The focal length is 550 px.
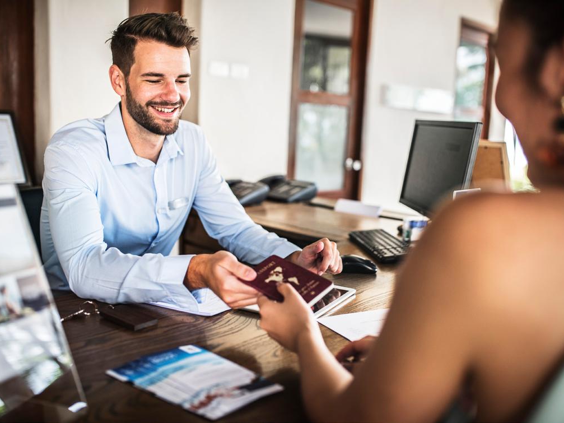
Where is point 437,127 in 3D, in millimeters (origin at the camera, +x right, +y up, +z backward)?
(666, 360, -2337)

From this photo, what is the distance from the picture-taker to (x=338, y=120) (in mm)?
4655

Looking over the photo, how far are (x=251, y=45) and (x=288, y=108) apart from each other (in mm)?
579

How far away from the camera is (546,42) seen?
2.29 feet

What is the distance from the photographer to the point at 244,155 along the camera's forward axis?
3.83 metres

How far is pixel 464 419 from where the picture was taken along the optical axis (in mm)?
851

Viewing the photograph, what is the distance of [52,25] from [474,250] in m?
2.76

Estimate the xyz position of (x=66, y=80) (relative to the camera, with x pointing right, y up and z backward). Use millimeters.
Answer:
(-1148, 695, -2908)

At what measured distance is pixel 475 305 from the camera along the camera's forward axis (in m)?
0.68

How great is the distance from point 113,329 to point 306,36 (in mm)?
3482

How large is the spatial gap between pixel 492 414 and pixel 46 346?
27.0 inches

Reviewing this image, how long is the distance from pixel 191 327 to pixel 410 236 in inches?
47.8

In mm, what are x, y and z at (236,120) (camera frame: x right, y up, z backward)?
(-313, 618, -3718)

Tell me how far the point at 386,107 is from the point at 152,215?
3431 millimetres

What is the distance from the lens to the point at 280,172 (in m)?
4.12

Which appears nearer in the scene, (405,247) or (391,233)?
(405,247)

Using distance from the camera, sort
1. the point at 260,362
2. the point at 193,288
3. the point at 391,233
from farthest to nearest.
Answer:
1. the point at 391,233
2. the point at 193,288
3. the point at 260,362

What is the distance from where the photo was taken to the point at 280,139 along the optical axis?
4082 mm

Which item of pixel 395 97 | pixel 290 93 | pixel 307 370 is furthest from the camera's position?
pixel 395 97

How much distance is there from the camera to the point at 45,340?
0.89 meters

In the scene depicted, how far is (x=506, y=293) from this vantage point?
0.68m

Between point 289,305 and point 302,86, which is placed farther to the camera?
point 302,86

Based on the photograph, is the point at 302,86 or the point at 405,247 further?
the point at 302,86
